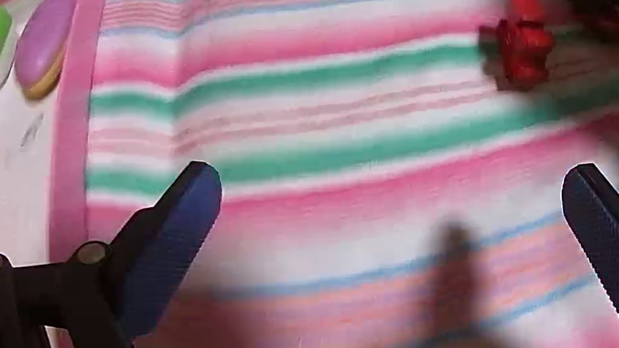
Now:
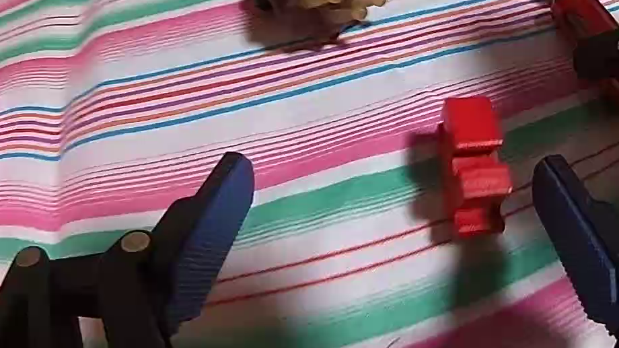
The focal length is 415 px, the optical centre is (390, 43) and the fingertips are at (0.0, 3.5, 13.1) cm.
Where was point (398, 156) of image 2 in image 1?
[473, 36]
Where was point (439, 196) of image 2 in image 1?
[501, 64]
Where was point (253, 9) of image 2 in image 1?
out of view
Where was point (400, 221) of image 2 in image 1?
[474, 74]
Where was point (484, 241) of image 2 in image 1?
[530, 93]
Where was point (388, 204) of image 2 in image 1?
[466, 64]
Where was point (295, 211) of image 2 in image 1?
[404, 61]
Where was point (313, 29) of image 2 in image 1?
out of view
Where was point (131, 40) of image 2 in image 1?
out of view
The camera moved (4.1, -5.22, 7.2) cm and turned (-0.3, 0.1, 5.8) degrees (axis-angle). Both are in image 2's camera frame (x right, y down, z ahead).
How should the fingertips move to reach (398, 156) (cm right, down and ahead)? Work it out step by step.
Same point in image 1: (473, 36)
Lens distortion: small
With the camera's turn undone = (473, 36) rotated by (0.3, -0.1, -5.8) degrees = (471, 26)
Shift in y = 26 - 156 = -130 px
Pixels from centre = 26 - 43 = -17 px
Depth = (focal length × move down - pixels from centre × move ahead) / shift = (415 × (-5.22) - (-17) × 7.2) / (-130) = (-2166.3 - (-122.4)) / (-130) = -2043.9 / (-130) = 15.7 cm
Right of the camera = (x - centre x) × depth / focal length = (398 - 390) × 15.7 / 415 = 0.3 cm
Down from the camera = (y - centre y) × depth / focal length = (156 - 43) × 15.7 / 415 = 4.3 cm
Offset = (right, down, depth) - fingertips = (0.3, 4.3, 15.7) - (0.0, 3.5, 13.1) = (0.3, 0.8, 2.6) cm
Between the fingers? no
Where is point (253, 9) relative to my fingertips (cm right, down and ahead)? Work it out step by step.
Same point in image 1: out of view, so can't triangulate
Estimated depth ≈ 21.2 cm
Right of the camera ≈ -7.3 cm
Down from the camera ≈ -1.8 cm
Offset = (right, down, depth) - fingertips = (-7.3, -1.8, 21.2) - (0.0, 3.5, 13.1) = (-7.3, -5.3, 8.1) cm
Between the fingers? no
